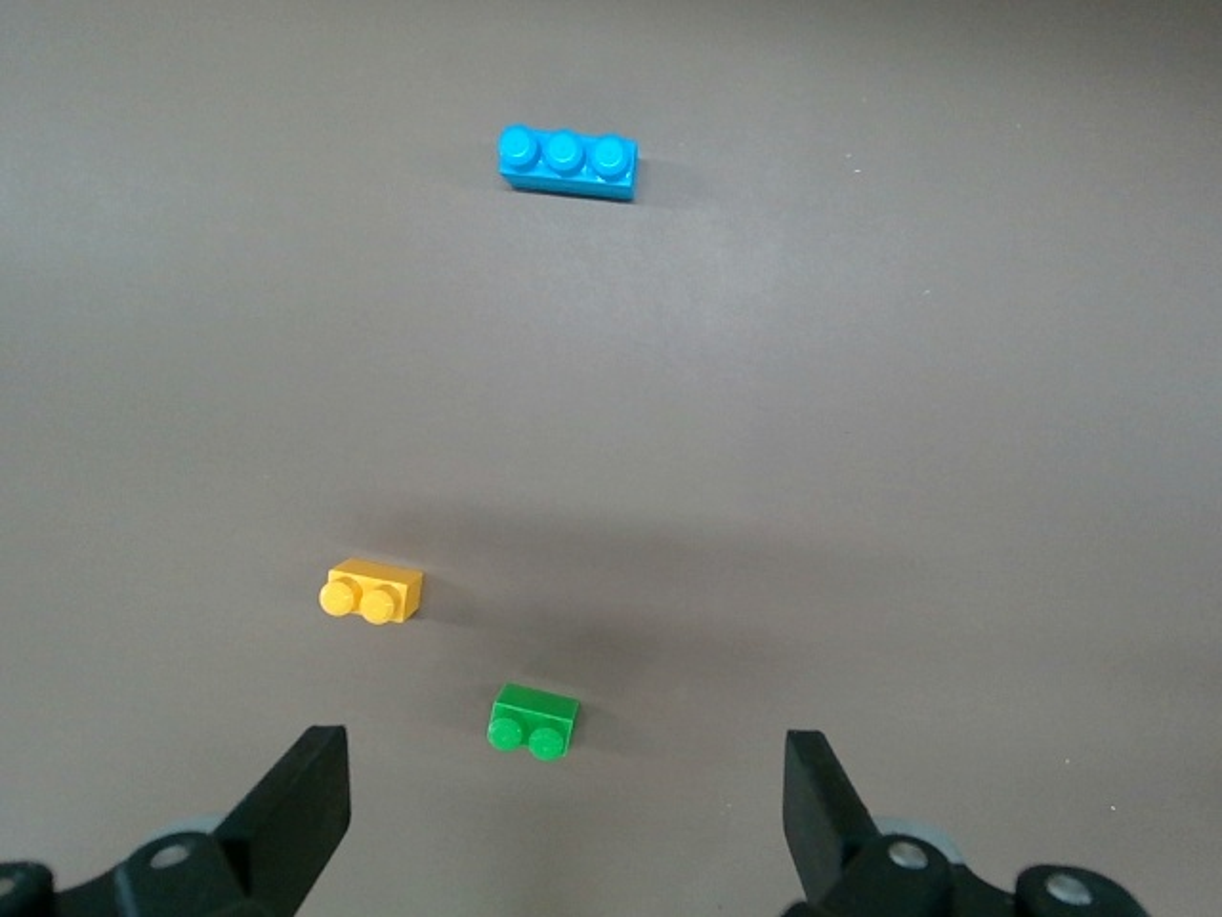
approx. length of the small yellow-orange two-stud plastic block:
3 inches
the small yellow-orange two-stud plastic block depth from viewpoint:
22 inches
